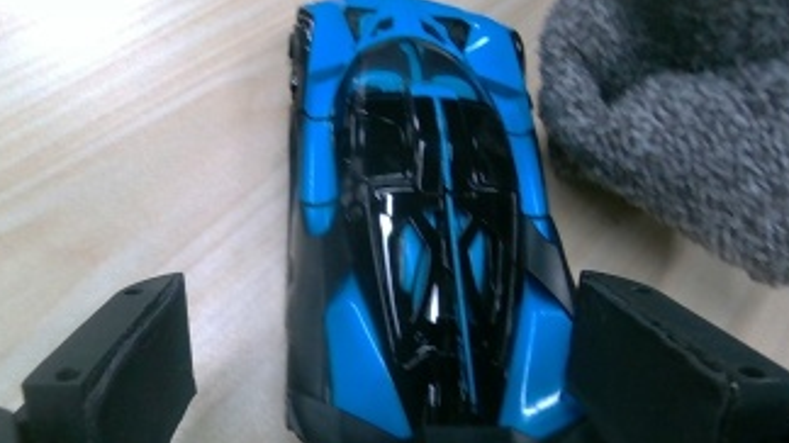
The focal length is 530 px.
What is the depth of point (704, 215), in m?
0.12
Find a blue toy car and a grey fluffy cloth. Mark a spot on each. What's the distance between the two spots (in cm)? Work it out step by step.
Blue toy car: pixel (429, 402), depth: about 10.3 cm
Grey fluffy cloth: pixel (692, 64), depth: about 13.1 cm
Difference in the image plane: about 10.6 cm
Depth difference = 13.1 - 10.3 = 2.8 cm
Distance = sqrt(difference in the image plane^2 + depth difference^2) = sqrt(10.6^2 + 2.8^2) = 11.0 cm
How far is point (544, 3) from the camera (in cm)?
19.9
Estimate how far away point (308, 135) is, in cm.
11.3
